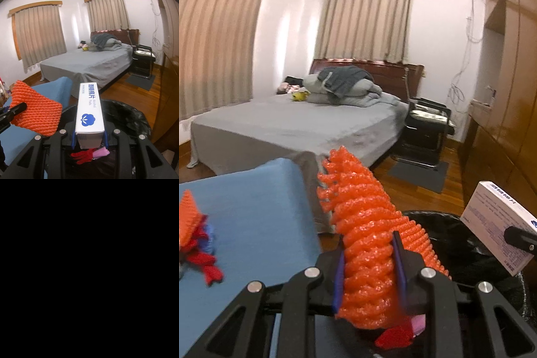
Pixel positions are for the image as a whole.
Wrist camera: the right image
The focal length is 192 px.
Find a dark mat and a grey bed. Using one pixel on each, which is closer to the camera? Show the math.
Dark mat: pixel (419, 172), depth ≈ 174.3 cm
Grey bed: pixel (294, 127), depth ≈ 93.4 cm
Depths: 93.4 < 174.3
Closer: grey bed
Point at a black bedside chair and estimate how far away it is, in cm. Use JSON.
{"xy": [428, 124], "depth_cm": 161.3}
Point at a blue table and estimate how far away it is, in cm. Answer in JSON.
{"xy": [245, 220], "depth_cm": 30.8}
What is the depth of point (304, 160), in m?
0.779
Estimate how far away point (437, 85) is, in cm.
219.4
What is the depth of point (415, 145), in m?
2.237
